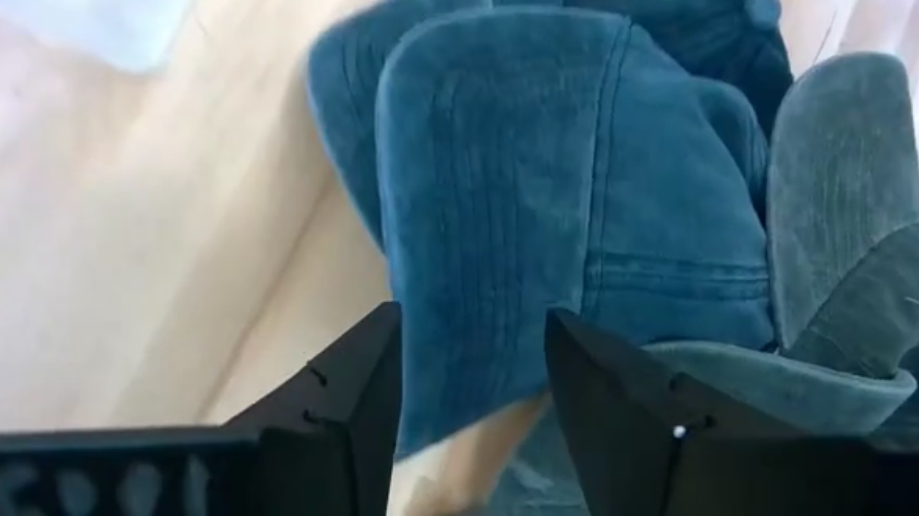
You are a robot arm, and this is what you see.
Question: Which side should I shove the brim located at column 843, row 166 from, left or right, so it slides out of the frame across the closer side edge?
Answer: left

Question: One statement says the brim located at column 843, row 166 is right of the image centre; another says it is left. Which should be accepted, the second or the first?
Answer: the first

